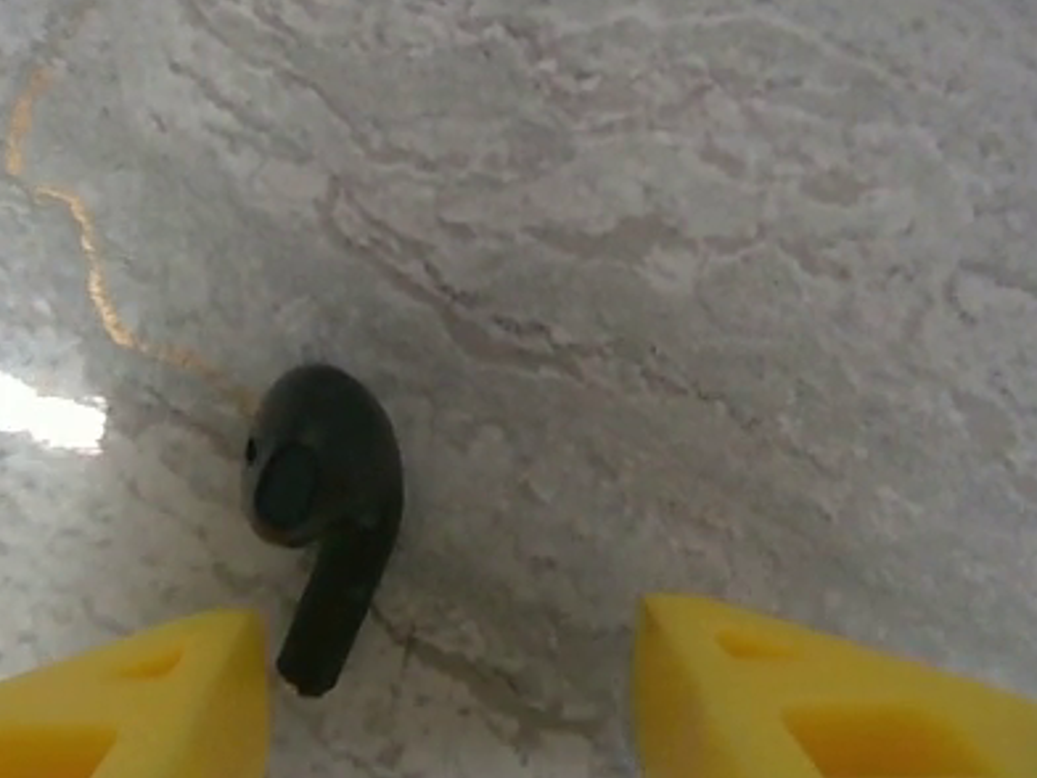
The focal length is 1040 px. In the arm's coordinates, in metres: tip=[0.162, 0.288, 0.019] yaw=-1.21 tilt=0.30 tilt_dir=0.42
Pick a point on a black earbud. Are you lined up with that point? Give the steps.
Black earbud: at (324, 472)
Spot straight below the gripper: (449, 616)
Offset right in the picture ≈ -0.010 m
Offset up in the picture ≈ 0.019 m
Picture right, in the arm's axes = (cos(yaw), sin(yaw)) = (cos(-1.21), sin(-1.21)) = (0.353, -0.936)
Picture up, in the arm's axes = (-sin(yaw), cos(yaw)) = (0.936, 0.353)
Move = offset right · picture right + offset up · picture up = -0.010 · (0.353, -0.936) + 0.019 · (0.936, 0.353) = (0.014, 0.016) m
New position = tip + move = (0.162, 0.288) + (0.014, 0.016) = (0.176, 0.304) m
Distance to move = √(0.014² + 0.016²) = 0.021 m
Lined up (within 0.02 m)? 0.021 ≥ 0.02, so no
